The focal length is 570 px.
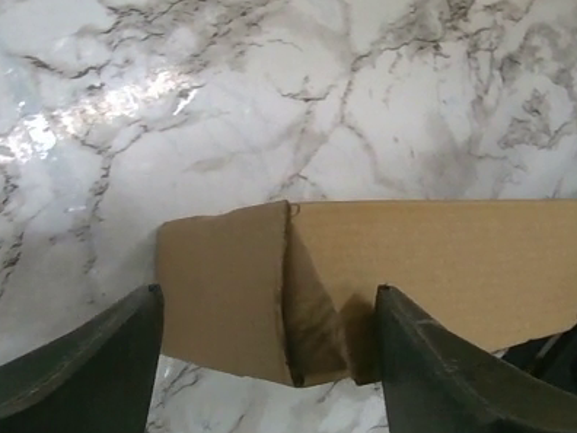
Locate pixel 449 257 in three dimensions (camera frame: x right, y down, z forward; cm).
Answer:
(5.1, 1.3, 18.2)

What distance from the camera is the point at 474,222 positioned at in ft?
0.64

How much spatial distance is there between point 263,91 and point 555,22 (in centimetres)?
27.4

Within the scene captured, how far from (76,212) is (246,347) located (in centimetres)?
9.4

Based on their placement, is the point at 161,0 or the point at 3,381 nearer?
the point at 3,381

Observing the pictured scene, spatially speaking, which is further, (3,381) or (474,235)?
(474,235)

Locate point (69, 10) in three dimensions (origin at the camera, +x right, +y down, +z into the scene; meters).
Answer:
(-0.084, -0.078, 0.218)

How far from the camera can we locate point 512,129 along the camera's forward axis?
37.5 centimetres

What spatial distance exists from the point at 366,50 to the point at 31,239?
0.19 meters

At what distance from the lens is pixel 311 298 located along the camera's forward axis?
0.482 feet

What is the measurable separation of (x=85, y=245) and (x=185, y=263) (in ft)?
0.14

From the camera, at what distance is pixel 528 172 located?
1.253 feet

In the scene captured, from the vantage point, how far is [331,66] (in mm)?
291

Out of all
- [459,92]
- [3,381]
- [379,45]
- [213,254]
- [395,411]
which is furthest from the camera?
[459,92]

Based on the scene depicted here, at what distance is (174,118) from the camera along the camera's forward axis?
0.24 m

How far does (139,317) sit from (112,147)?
115mm

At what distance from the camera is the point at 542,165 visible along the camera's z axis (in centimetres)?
39.3

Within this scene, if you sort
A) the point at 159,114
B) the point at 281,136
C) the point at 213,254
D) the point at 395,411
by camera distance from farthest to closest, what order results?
the point at 281,136 → the point at 159,114 → the point at 213,254 → the point at 395,411

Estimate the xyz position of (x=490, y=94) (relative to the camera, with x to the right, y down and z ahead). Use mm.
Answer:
(129, -78, 365)

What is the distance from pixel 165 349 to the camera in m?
0.22

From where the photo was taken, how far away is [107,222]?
219 millimetres

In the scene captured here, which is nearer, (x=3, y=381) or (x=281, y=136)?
(x=3, y=381)
